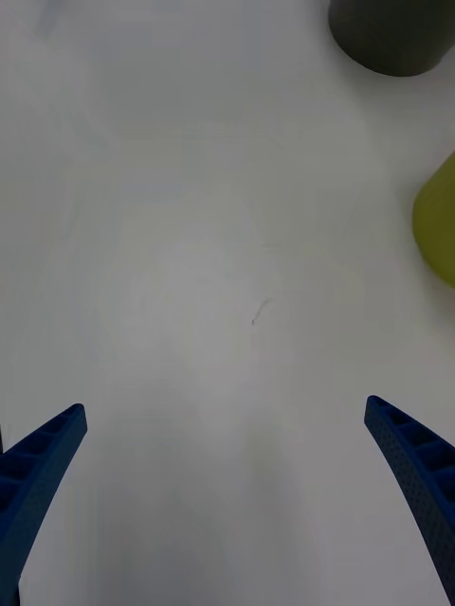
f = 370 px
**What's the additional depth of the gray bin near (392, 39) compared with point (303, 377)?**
The gray bin near (392, 39) is farther by 5.9 cm.

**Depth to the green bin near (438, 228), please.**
35.1 cm or so.

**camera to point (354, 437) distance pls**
I'd say 32.9 cm.

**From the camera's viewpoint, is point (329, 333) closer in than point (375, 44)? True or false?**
true

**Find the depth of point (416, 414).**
I'd say 34.3 cm.

